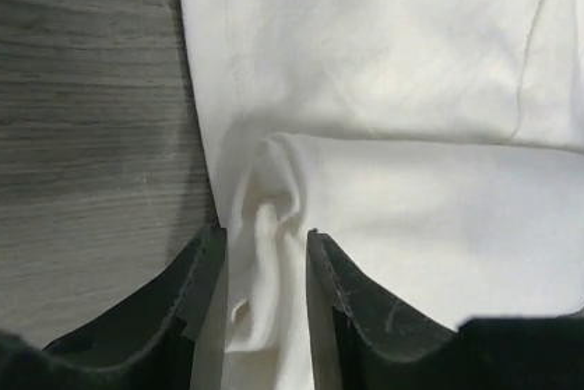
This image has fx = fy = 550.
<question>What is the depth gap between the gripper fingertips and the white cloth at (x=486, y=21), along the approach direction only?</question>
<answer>10.3 cm.</answer>
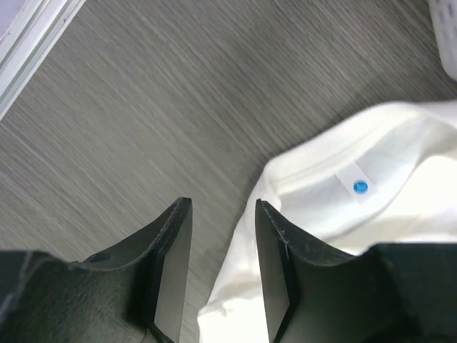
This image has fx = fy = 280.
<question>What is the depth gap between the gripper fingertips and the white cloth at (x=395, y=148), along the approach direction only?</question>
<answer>4.5 cm.</answer>
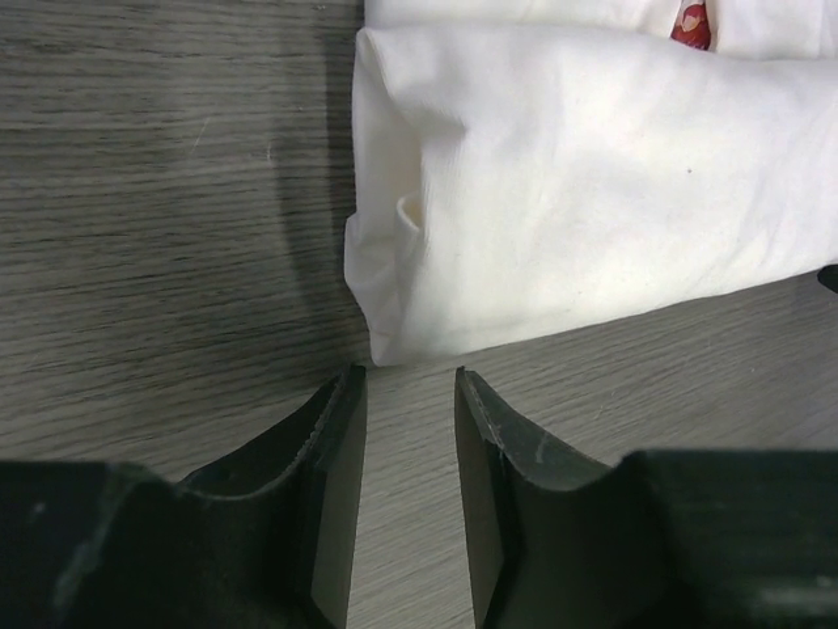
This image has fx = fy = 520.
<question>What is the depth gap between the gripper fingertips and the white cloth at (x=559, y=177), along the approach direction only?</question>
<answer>2.6 cm.</answer>
